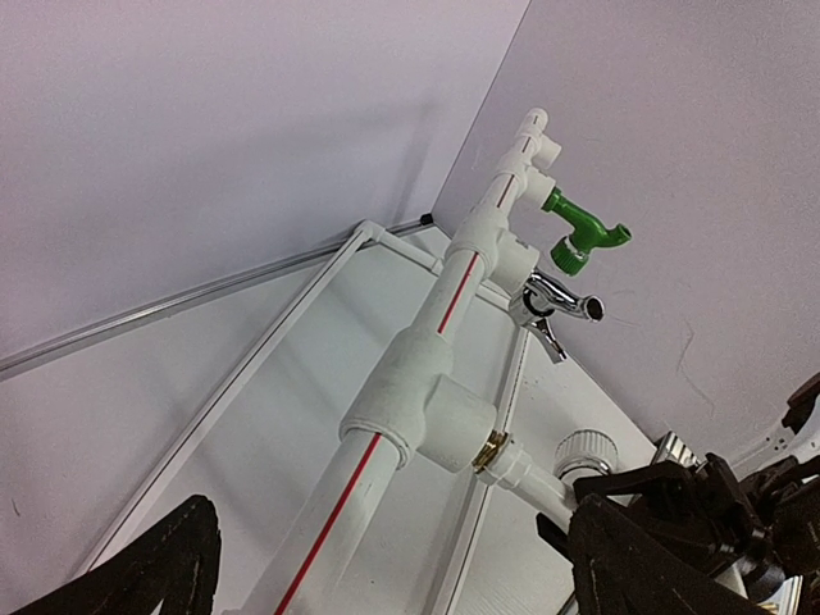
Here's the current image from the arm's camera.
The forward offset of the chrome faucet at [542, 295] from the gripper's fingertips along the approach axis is 22 cm.
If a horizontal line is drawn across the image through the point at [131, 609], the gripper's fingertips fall above it.
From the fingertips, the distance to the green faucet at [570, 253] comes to 40 cm.
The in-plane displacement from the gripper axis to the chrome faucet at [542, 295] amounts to 10 cm to the right and 4 cm down.
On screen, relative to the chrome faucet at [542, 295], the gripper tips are lower.
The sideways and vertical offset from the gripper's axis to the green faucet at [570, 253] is 18 cm to the right and 6 cm down.
